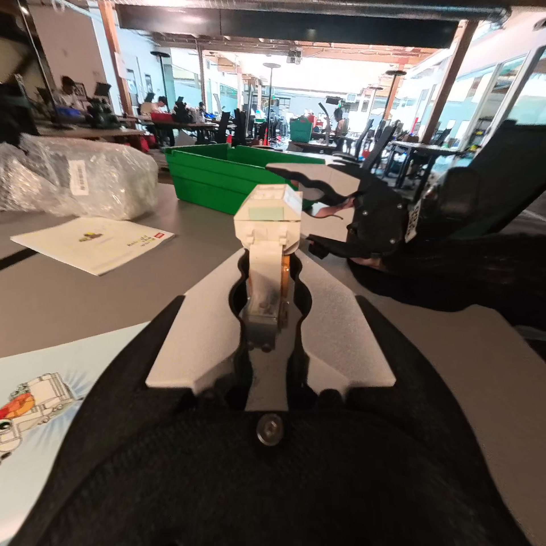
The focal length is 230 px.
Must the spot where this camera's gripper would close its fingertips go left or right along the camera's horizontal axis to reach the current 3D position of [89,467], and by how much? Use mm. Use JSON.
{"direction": "left", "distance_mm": 38}

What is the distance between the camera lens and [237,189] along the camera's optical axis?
424mm

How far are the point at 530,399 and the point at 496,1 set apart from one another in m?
6.746

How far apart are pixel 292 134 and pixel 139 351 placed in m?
4.210

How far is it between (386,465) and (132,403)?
60 millimetres

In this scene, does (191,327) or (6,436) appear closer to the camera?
(191,327)

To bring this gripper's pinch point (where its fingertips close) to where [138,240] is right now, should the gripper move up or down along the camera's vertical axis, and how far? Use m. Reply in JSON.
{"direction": "up", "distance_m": 0.034}

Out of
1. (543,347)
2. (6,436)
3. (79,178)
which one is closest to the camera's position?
(6,436)

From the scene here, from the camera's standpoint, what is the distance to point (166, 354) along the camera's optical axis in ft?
0.231

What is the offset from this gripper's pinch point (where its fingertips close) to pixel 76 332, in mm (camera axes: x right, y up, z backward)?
(-176, -68, -52)

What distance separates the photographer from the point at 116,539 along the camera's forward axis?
37 millimetres

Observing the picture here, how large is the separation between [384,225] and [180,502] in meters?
0.262

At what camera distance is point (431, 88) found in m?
4.999

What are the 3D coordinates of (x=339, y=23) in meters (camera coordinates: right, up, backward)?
(1.278, 4.823, -4.428)

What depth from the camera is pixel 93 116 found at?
259.4 cm

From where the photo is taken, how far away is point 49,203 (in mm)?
388

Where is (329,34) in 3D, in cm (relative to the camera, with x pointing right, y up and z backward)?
(111.7, 471.3, -453.3)

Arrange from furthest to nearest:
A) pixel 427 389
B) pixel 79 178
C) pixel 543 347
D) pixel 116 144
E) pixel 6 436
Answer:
pixel 116 144
pixel 79 178
pixel 543 347
pixel 6 436
pixel 427 389

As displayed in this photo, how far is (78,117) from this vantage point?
3294 millimetres

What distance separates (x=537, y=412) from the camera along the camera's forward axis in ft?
0.577

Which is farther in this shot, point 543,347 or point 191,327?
point 543,347

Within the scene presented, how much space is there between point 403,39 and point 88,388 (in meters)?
6.787

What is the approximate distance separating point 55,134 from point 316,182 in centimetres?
276.9

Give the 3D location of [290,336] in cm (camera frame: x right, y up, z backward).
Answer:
(1.7, -6.1, -22.0)

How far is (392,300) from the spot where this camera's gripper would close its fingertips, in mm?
198

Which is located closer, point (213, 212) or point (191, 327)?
point (191, 327)

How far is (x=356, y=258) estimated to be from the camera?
29.8cm
